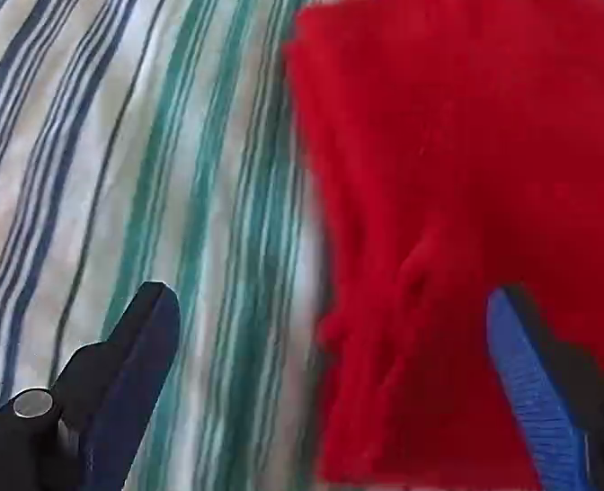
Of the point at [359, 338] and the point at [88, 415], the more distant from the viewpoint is the point at [359, 338].
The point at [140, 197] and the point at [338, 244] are three inches apart.
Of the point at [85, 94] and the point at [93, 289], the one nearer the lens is the point at [93, 289].
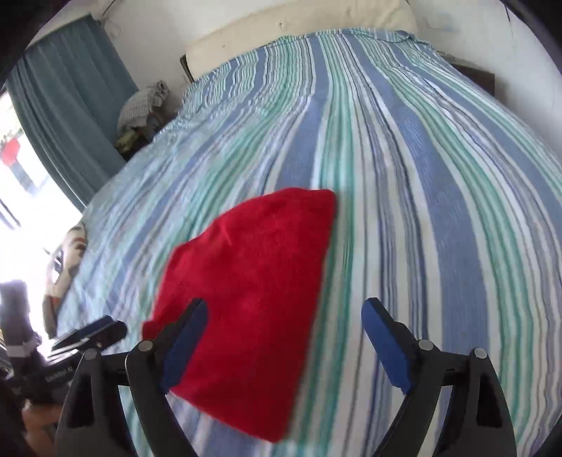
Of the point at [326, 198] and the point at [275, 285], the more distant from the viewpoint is the point at [326, 198].
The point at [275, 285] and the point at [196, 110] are fifty-two inches apart.
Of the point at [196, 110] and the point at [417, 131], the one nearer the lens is the point at [417, 131].
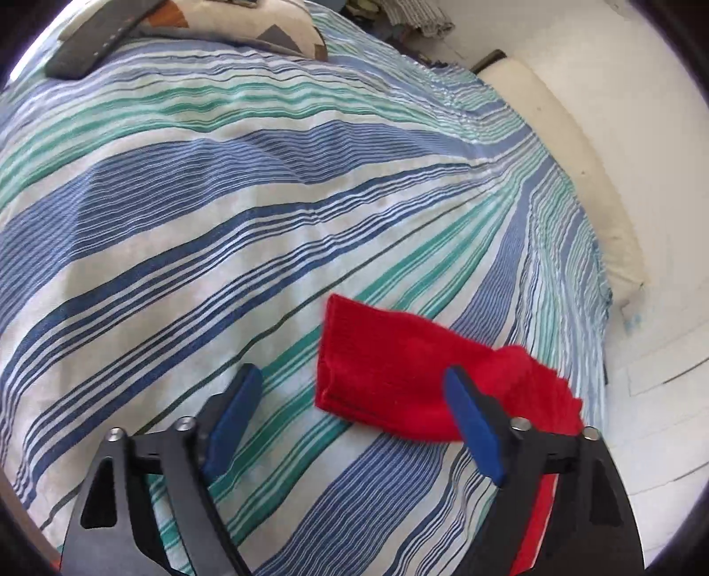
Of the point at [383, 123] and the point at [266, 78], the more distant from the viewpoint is the point at [383, 123].
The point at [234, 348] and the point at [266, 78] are nine inches apart.
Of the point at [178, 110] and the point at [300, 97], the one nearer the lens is the point at [178, 110].
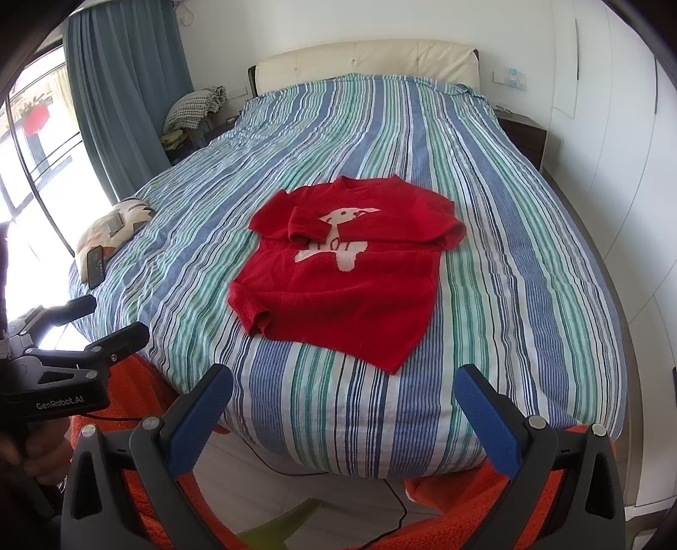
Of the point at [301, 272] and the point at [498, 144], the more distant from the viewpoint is the point at [498, 144].
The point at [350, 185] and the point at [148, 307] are twenty-two inches apart.
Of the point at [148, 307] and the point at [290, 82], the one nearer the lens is the point at [148, 307].
